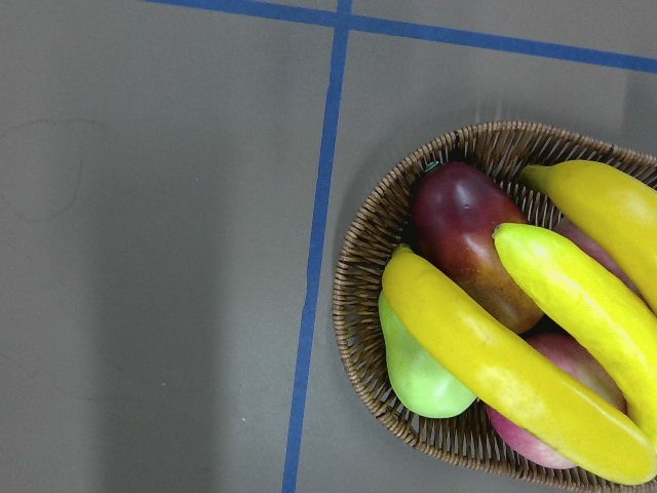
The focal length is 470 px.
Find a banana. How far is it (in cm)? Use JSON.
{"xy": [514, 379], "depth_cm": 23.7}
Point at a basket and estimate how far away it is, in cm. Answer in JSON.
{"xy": [500, 148], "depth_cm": 31.5}
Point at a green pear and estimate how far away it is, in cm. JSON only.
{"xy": [425, 387], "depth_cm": 28.8}
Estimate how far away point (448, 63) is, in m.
0.34
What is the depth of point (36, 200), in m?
0.33
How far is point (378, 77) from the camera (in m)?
0.33
